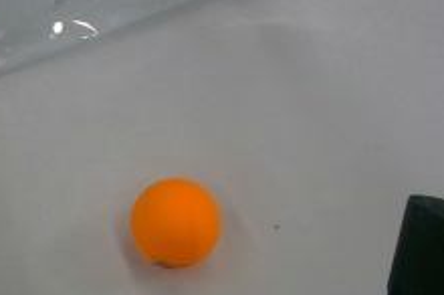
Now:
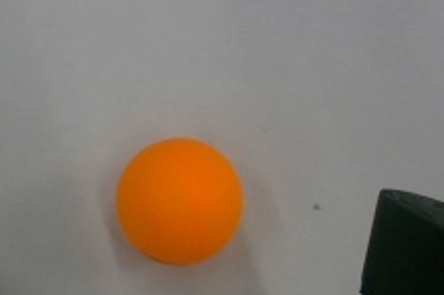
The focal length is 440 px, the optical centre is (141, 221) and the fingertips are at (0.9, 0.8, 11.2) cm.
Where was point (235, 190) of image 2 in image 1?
[215, 214]
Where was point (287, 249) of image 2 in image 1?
[259, 259]
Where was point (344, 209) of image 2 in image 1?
[297, 227]
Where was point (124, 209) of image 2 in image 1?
[136, 228]
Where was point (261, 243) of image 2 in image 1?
[238, 256]
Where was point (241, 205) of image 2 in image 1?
[219, 225]
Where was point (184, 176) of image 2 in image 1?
[178, 199]
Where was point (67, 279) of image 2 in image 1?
out of view
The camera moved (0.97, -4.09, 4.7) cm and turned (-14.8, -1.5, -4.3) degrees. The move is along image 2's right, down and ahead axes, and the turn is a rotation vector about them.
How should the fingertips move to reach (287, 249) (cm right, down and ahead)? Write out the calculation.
In image 1: (259, 259)
Lens distortion: small
Corrected for the turn = (259, 259) rotated by (14.8, 1.5, 4.3) degrees = (274, 154)
Parallax in y = 154 - 249 = -95 px
Pixels from centre = 154 - 221 = -67 px
Depth = (focal length · move down - pixels from centre · move ahead) / parallax = (440 · (-4.09) - (-67) · 4.7) / (-95) = (-1799.6 - (-314.9)) / (-95) = -1484.7 / (-95) = 15.6 cm
Right of the camera = (x - centre x) · depth / focal length = (287 - 141) · 15.6 / 440 = 5.2 cm
Down from the camera = (y - centre y) · depth / focal length = (249 - 221) · 15.6 / 440 = 1.0 cm
Offset = (right, down, depth) - fingertips = (5.2, 1.0, 15.6) - (0.9, 0.8, 11.2) = (4.3, 0.2, 4.4) cm
Between the fingers? no
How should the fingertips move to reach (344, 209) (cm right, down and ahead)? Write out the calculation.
In image 1: (297, 227)
Lens distortion: small
Corrected for the turn = (297, 227) rotated by (14.8, 1.5, 4.3) degrees = (318, 124)
Parallax in y = 124 - 209 = -85 px
Pixels from centre = 124 - 221 = -97 px
Depth = (focal length · move down - pixels from centre · move ahead) / parallax = (440 · (-4.09) - (-97) · 4.7) / (-85) = (-1799.6 - (-455.9)) / (-85) = -1343.7 / (-85) = 15.8 cm
Right of the camera = (x - centre x) · depth / focal length = (344 - 141) · 15.8 / 440 = 7.3 cm
Down from the camera = (y - centre y) · depth / focal length = (209 - 221) · 15.8 / 440 = -0.4 cm
Offset = (right, down, depth) - fingertips = (7.3, -0.4, 15.8) - (0.9, 0.8, 11.2) = (6.4, -1.2, 4.6) cm
Between the fingers? no
